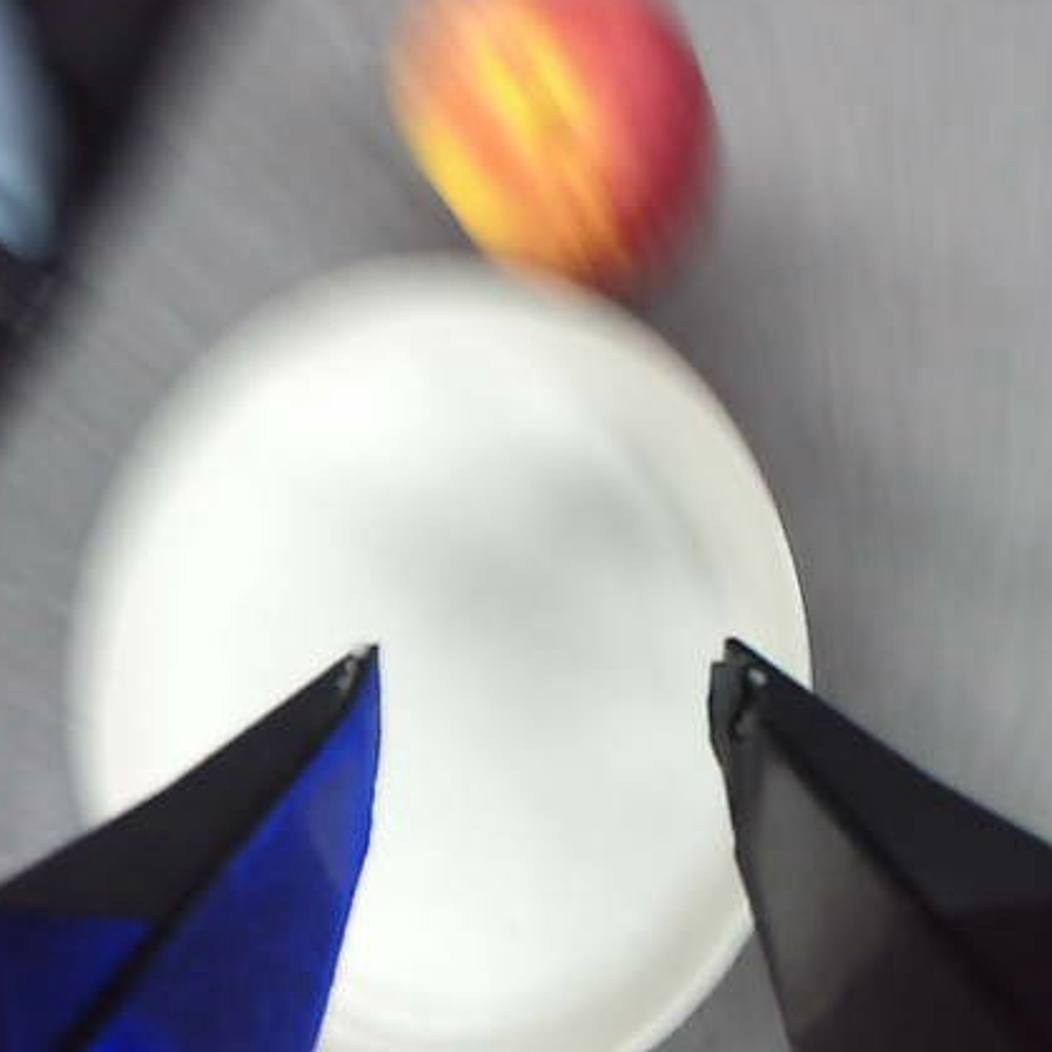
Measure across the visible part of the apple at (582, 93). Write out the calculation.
Physical span ≈ 6.8 cm
Edges: (442, 195), (679, 25)
Span in pixels = sqrt((679 - 442)^2 + (195 - 25)^2) = 292 px
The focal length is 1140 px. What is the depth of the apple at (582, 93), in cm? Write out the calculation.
Depth = focal length * physical span / span in pixels = 1140 * 6.8 / 292 = 26.5 cm
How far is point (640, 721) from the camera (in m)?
0.287
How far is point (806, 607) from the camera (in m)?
0.282
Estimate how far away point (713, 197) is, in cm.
31.2
